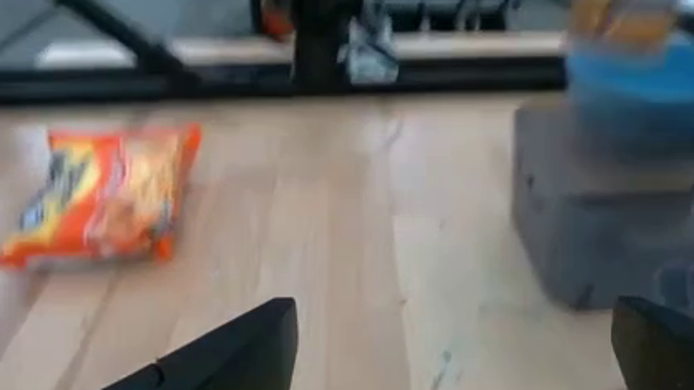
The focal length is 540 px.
Input: Where along the depth axis is the surface at (238, 100), counting from the camera? I need it in mm.
Output: 592
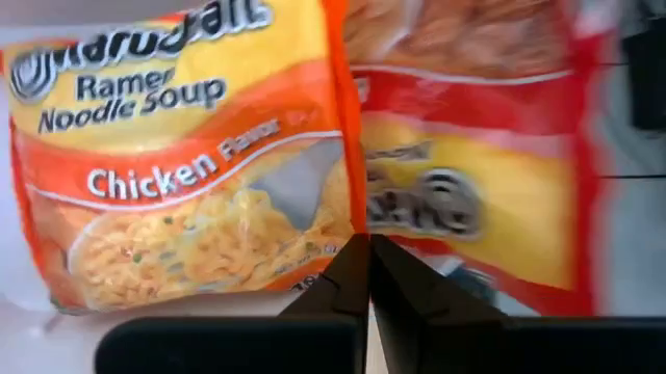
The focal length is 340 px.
Input: Where along the depth axis is the red-and-yellow packet near (468, 177), counting from the camera? I need it in mm.
Output: 97
